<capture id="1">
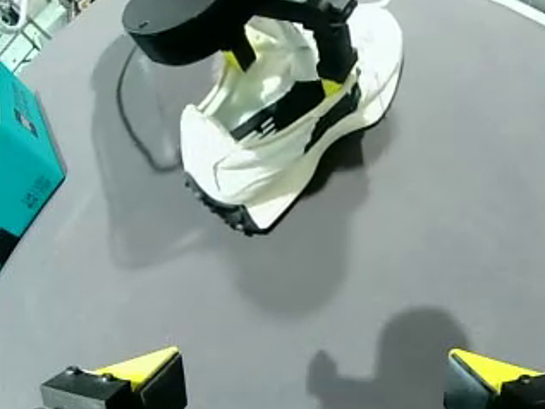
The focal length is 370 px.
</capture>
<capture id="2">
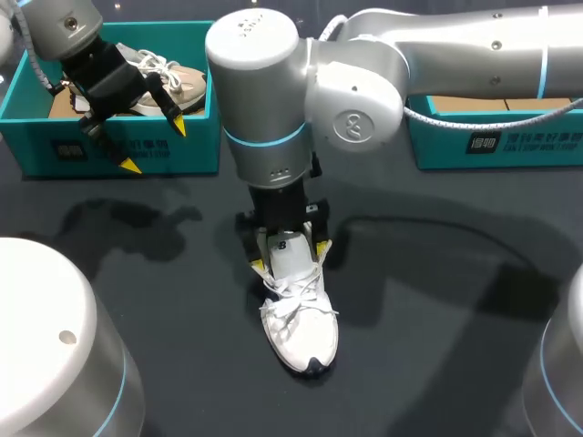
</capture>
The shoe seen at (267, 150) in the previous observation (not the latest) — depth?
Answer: 290 mm
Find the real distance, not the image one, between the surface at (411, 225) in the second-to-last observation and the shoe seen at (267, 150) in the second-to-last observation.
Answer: 138 mm
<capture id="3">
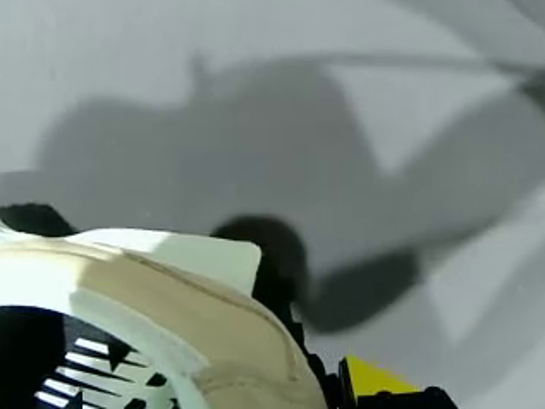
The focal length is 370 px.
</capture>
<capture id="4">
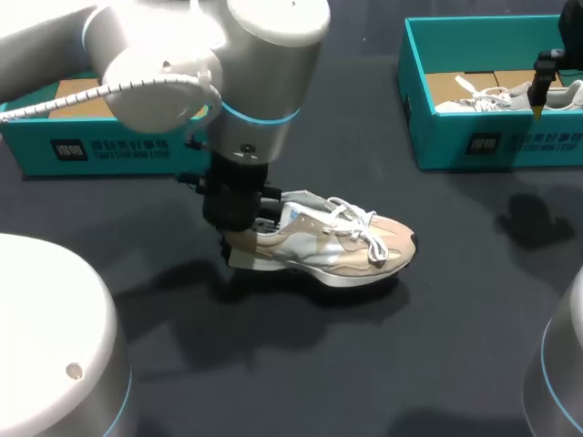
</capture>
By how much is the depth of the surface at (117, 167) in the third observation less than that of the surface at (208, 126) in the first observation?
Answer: 58 mm
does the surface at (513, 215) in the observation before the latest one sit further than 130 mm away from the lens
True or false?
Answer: True
